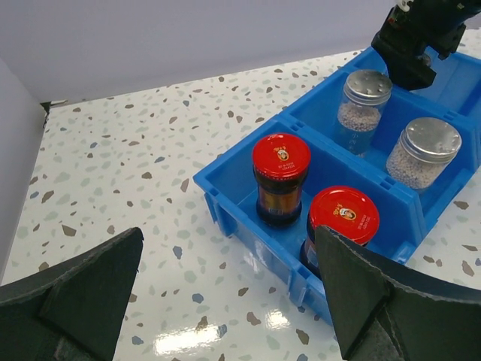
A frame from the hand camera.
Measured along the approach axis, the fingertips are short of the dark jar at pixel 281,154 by 164 millimeters.
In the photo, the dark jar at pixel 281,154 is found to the right of the gripper.
